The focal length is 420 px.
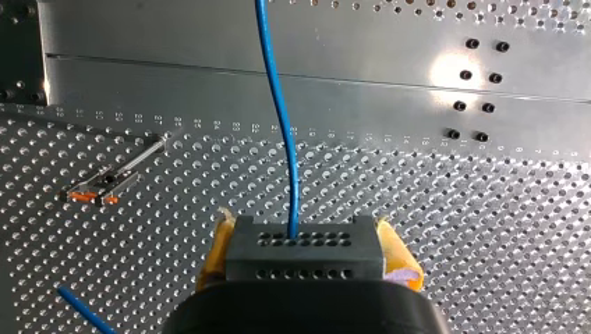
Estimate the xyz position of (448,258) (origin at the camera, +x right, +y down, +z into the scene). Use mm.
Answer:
(175, 93, 490)

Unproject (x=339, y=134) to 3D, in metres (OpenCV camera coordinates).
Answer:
(0.044, -0.047, 0.440)

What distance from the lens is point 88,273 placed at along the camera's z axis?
49.1 centimetres

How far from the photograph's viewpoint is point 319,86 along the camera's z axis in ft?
1.392

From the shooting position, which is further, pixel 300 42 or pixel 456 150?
pixel 456 150

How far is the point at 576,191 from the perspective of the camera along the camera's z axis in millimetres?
462

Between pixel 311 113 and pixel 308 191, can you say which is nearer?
pixel 311 113

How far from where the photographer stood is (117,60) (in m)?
0.419

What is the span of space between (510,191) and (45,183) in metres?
0.506

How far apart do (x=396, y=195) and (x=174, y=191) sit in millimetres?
243

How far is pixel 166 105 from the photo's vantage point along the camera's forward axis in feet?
1.409

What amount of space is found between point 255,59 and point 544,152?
31.9 cm

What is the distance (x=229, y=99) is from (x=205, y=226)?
0.146 m

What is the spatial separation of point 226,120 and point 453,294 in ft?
1.096

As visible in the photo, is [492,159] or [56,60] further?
[492,159]

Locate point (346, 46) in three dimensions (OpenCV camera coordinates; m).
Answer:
(0.048, -0.130, 0.413)

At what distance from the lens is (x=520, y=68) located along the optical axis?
42.1 cm

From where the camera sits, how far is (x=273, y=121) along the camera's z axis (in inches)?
17.14

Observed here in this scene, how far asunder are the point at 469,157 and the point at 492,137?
31mm

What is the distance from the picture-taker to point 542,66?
0.420 metres

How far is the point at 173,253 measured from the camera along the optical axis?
1.582 feet
